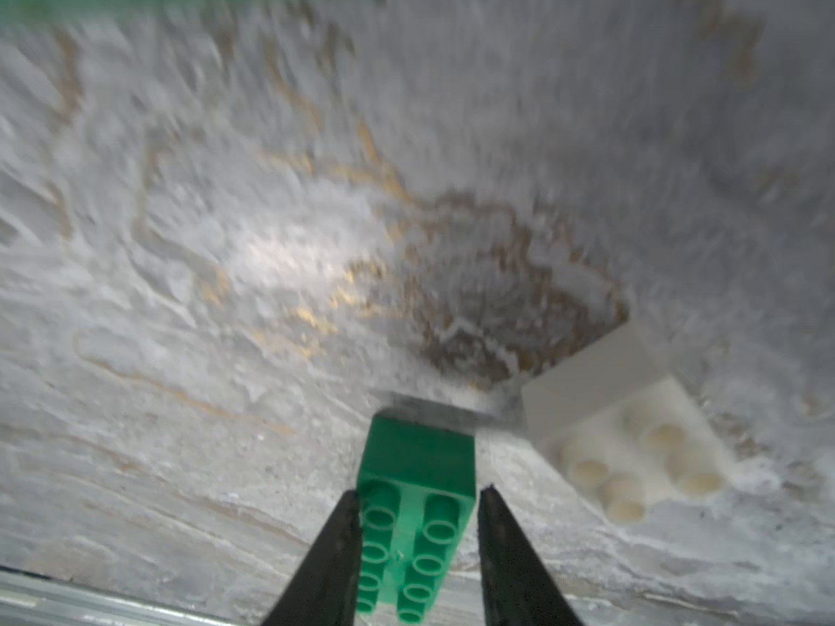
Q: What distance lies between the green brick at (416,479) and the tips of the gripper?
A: 0.3 in
